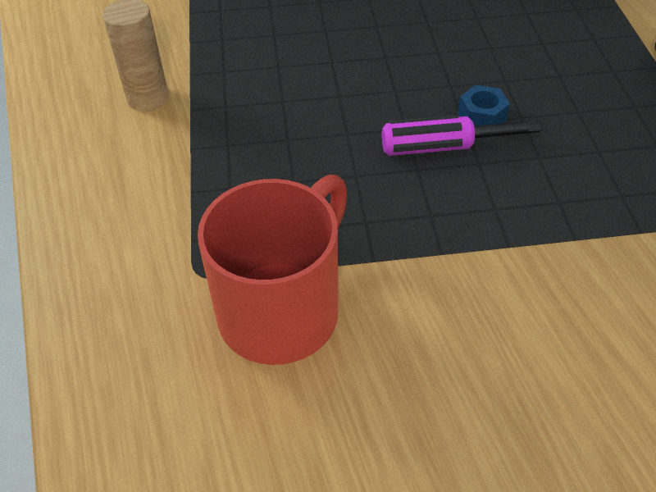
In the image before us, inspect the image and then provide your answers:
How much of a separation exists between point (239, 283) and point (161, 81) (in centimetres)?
25.8

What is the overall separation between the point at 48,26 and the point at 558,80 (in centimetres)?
44.1

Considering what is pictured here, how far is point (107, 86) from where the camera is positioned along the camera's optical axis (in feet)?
1.977

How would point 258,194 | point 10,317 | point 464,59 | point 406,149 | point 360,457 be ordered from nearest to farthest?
point 360,457
point 258,194
point 406,149
point 464,59
point 10,317

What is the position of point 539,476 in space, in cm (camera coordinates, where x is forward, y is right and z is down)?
(38.9, 11.0, 12.1)

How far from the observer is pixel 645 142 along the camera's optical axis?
0.550 meters

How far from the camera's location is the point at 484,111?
54.9 cm

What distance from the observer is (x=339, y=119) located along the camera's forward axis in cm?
57.2

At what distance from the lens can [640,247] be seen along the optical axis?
0.487m

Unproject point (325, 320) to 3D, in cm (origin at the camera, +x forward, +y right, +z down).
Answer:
(42.5, -0.2, 4.2)

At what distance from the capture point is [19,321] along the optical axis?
125.7 centimetres

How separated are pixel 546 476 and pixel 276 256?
0.203m

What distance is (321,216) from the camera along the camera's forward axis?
0.418 metres

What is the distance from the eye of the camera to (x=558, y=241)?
1.609 feet

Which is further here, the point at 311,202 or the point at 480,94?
the point at 480,94

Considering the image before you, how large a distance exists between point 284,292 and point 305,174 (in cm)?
17.1

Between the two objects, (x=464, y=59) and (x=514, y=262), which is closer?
(x=514, y=262)
